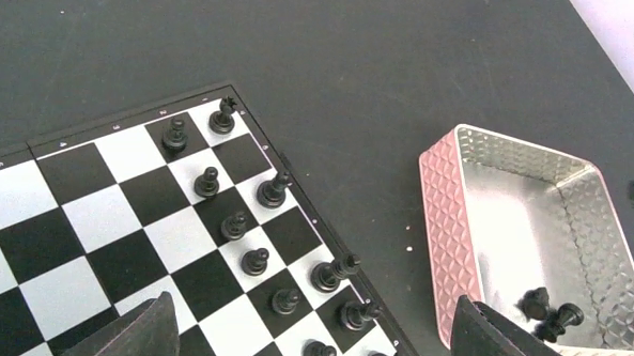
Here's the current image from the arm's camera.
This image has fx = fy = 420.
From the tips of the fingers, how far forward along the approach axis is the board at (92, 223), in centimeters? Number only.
12.5
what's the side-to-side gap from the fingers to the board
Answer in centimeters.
left 12.6
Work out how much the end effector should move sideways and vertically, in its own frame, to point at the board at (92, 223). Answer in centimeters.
left 12.6, down 5.2
